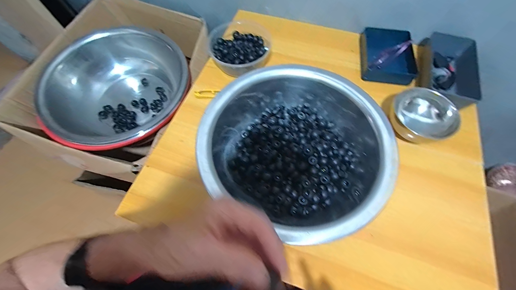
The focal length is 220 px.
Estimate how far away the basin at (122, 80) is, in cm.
56.3
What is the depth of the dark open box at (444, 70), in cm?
47.2
